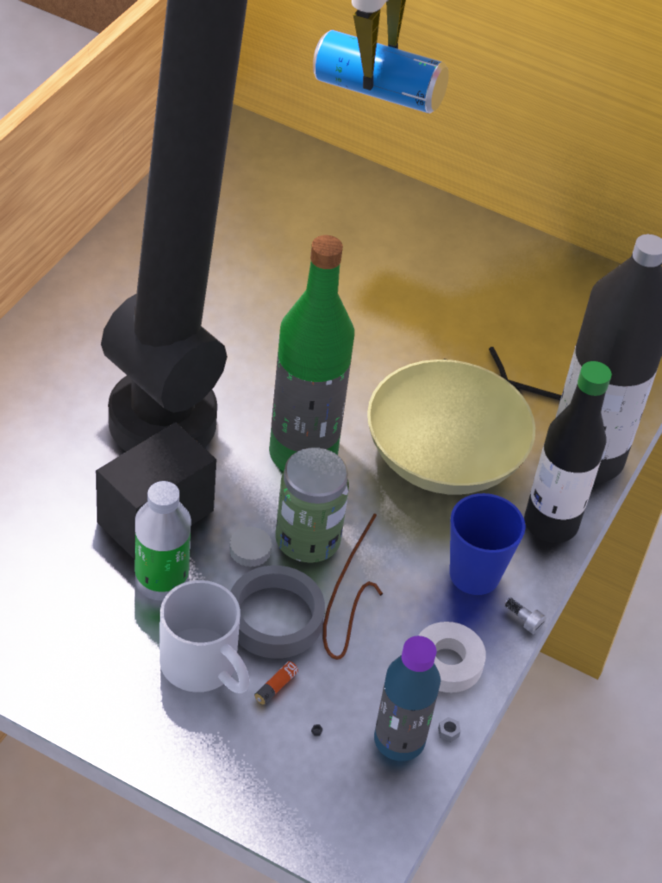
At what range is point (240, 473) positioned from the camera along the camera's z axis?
1.807 metres

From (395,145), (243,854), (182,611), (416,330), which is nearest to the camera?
(243,854)

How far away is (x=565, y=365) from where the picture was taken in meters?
1.960

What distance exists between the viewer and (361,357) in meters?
1.939

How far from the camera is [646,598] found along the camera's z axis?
277.1 cm

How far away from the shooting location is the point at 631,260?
5.422ft

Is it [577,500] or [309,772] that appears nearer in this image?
[309,772]

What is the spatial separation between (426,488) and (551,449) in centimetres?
14.9

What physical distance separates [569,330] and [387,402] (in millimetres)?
283

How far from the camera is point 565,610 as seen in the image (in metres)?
2.583

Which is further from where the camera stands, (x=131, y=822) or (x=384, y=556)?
(x=131, y=822)

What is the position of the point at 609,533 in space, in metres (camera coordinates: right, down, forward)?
(0.402, 0.132, 2.419)

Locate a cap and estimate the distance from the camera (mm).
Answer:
(250, 546), 1728 mm

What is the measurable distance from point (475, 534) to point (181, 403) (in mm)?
334

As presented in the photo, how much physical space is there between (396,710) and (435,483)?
0.299 metres

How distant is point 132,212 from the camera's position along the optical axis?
2.069 metres

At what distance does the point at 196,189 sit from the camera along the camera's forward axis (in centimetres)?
157.4

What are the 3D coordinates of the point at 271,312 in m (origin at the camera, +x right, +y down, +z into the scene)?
(-0.070, -0.152, 1.975)
